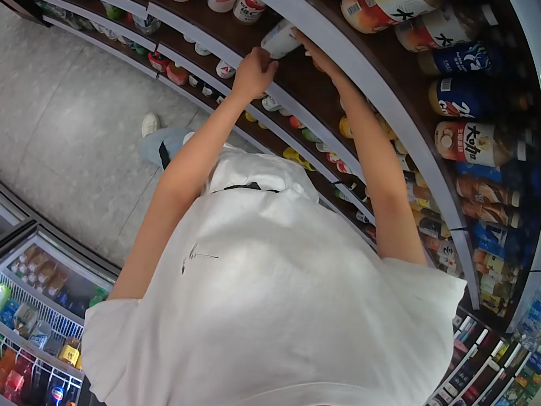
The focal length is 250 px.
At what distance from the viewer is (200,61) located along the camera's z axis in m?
0.711

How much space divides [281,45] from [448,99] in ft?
1.117

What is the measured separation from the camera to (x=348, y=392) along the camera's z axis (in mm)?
140

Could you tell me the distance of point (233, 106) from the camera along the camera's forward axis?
39.7cm

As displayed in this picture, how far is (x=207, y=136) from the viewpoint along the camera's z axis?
360 mm

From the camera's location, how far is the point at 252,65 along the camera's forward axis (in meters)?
0.408

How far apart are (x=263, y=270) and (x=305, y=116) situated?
0.481 metres

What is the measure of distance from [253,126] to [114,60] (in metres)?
0.828

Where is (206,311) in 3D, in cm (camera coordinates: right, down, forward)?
(-5.3, 9.4, 19.0)

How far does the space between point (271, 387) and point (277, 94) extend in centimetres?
59.3

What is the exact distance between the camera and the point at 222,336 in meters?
0.176

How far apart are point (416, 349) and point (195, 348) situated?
196 mm

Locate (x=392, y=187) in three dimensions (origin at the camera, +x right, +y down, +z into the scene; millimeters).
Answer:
(186, -24, 339)

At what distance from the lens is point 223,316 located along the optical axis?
19.1 cm

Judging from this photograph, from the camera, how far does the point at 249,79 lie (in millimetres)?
406

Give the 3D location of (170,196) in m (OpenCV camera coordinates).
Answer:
(-0.136, -0.009, 0.314)

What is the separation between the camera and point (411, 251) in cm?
28.6

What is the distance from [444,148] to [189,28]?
23.11 inches
